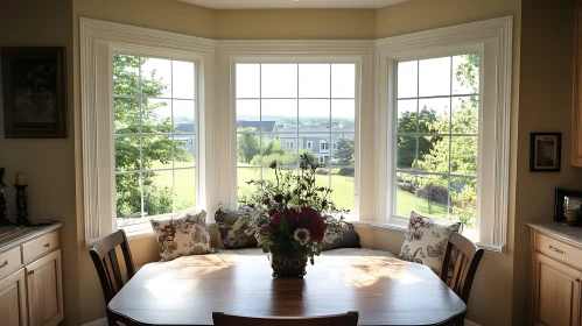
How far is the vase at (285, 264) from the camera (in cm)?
251.7
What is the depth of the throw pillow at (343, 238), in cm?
422.3
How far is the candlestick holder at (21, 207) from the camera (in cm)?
324.6
